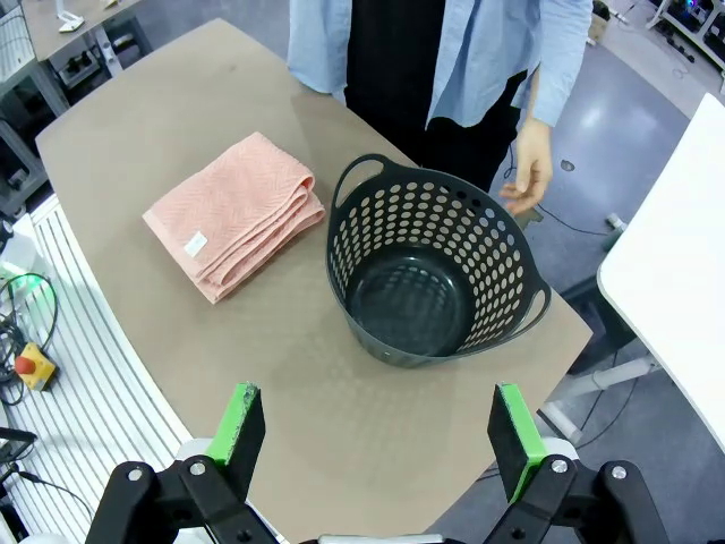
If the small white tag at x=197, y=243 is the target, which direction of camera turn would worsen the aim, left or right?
right
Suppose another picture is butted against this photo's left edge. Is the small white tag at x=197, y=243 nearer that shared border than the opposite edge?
yes
